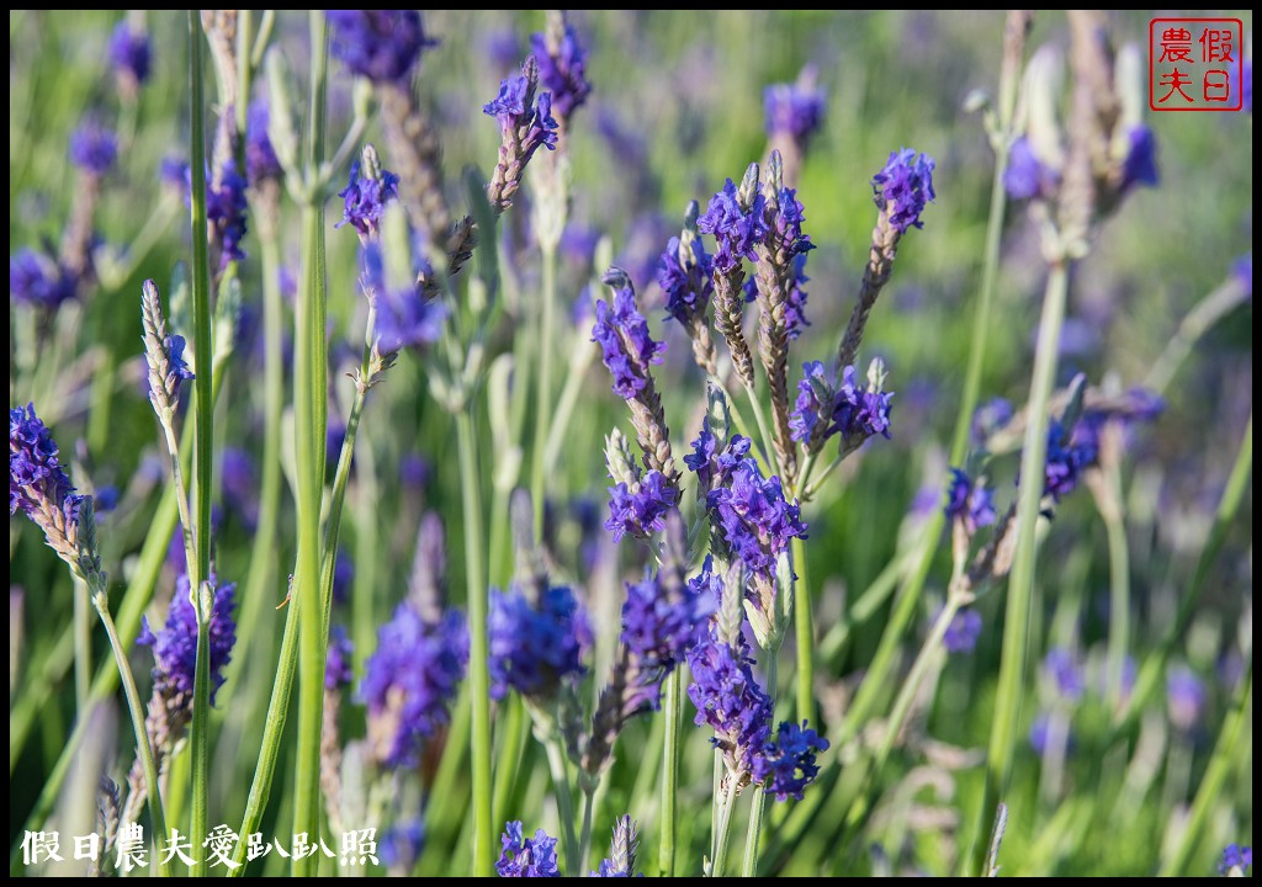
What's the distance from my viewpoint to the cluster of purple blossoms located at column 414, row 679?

41.7 centimeters

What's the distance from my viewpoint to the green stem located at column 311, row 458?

33.3 centimeters

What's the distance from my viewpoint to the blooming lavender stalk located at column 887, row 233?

38.7 centimeters

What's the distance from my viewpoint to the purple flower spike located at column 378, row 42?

30.4 centimeters

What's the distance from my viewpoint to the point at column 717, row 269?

36.8 centimeters

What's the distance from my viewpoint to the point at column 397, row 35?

30.6 centimeters

